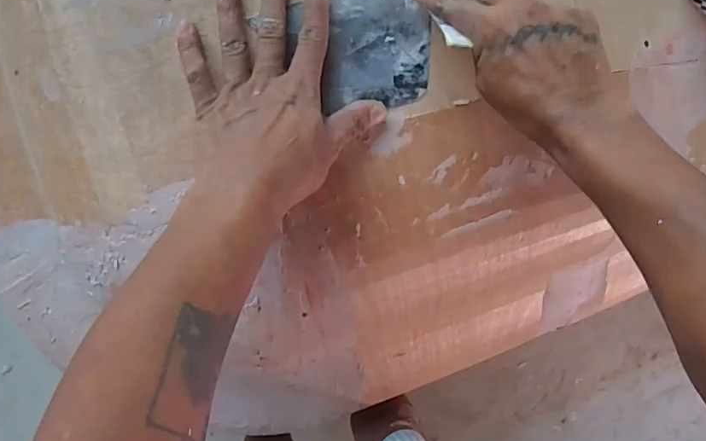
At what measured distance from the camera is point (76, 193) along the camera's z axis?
0.370m

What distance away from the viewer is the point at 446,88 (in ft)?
1.326

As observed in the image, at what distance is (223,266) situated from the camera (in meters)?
0.262

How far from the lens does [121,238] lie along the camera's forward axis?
37.3 centimetres

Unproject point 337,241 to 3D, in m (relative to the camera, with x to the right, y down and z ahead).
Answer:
(-0.012, 0.016, 0.408)

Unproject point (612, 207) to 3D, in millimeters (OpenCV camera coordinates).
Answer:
(145, -11, 269)

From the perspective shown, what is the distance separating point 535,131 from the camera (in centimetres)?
30.3

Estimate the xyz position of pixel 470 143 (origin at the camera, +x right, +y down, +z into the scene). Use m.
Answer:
(0.095, -0.064, 0.419)

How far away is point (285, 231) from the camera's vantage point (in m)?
0.396

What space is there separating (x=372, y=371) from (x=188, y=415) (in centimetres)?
45.7

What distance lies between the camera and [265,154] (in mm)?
310

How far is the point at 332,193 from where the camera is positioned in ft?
1.315

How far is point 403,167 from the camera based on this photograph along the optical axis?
40.8 cm
